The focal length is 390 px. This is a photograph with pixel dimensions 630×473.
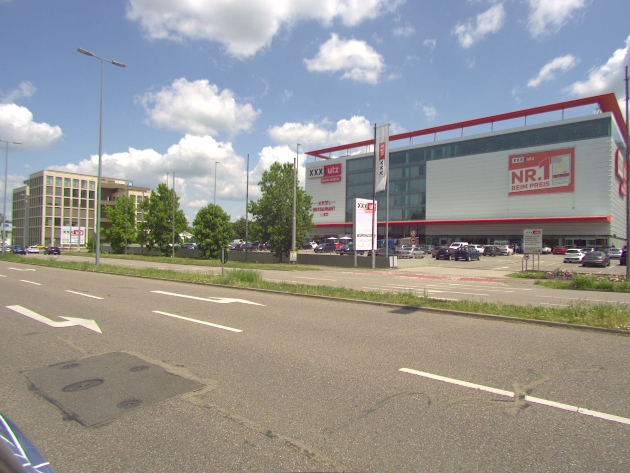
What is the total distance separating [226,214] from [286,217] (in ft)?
40.1

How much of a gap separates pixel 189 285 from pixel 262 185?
2631cm

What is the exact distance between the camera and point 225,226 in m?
48.8

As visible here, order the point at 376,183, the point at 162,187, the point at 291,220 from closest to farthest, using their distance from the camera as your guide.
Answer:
the point at 376,183 → the point at 291,220 → the point at 162,187

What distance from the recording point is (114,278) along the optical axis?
708 inches

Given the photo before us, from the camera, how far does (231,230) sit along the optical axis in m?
49.6

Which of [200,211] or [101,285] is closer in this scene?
[101,285]

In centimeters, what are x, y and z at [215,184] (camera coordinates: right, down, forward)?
(-1499, -756, 5908)

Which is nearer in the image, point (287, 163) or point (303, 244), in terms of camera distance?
point (287, 163)

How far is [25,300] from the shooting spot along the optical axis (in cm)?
1081

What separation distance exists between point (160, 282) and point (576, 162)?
79541mm

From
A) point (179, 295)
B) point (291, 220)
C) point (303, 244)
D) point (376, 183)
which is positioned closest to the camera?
point (179, 295)

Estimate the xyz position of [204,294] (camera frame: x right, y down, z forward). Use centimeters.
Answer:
(-321, 164, 1152)

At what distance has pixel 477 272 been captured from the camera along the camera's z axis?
96.0 ft

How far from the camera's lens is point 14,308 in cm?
941

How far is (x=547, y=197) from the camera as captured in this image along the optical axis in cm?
7493

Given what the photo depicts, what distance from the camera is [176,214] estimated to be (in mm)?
58122

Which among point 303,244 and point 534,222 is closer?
point 303,244

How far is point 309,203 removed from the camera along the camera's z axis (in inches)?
1558

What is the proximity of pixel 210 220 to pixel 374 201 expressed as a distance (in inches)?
935

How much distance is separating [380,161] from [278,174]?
496 inches

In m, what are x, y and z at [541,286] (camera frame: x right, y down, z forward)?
(10.86, 2.34, 18.73)

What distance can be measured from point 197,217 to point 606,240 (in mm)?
69406
